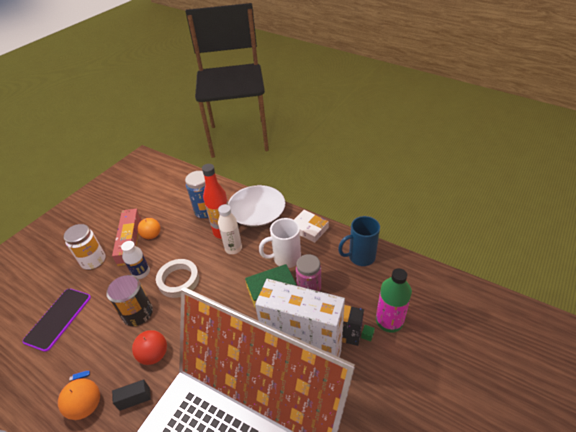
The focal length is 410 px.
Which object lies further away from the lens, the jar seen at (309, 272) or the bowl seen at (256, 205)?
bowl
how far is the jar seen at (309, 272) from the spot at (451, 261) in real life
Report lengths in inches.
56.7
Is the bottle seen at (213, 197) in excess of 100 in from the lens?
No
